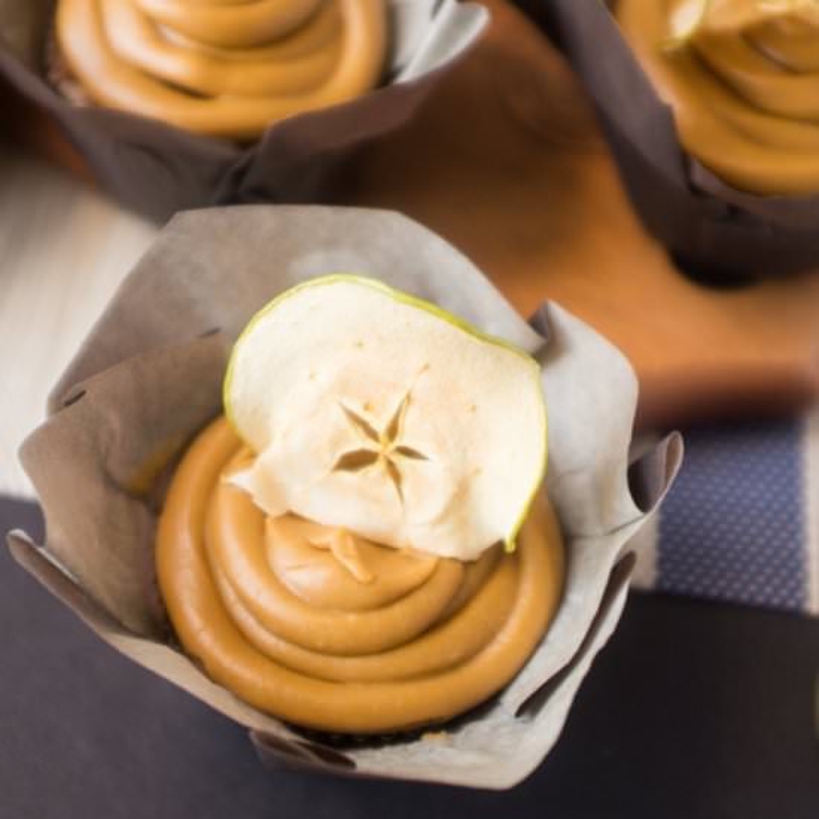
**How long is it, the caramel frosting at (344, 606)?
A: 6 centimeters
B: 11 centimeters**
A

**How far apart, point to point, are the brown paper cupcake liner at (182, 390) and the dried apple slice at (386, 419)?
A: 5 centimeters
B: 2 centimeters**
A

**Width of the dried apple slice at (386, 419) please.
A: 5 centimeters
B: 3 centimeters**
A

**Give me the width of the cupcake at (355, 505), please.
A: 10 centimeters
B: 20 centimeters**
A

